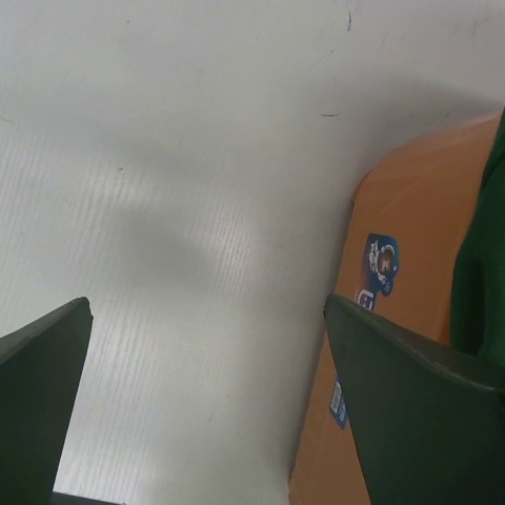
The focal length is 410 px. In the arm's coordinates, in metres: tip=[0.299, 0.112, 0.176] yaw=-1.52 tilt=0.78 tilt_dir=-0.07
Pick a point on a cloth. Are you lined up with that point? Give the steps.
Cloth: pixel (496, 326)
Spot straight below the gripper: (184, 254)
Offset right in the picture ≈ 0.093 m
Offset up in the picture ≈ -0.006 m
Picture right, in the arm's axes = (cos(yaw), sin(yaw)) = (cos(-1.52), sin(-1.52)) = (0.051, -0.999)
Picture up, in the arm's axes = (-sin(yaw), cos(yaw)) = (0.999, 0.051)
Move = offset right * picture right + offset up * picture up = 0.093 * (0.051, -0.999) + (-0.006) * (0.999, 0.051) = (-0.001, -0.093) m
Goal = tip + move = (0.299, 0.112) + (-0.001, -0.093) = (0.298, 0.019) m
Distance to move = sqrt((-0.001)^2 + (-0.093)^2) = 0.093 m
Lined up (within 0.02 m)? 0.093 >= 0.02, so no
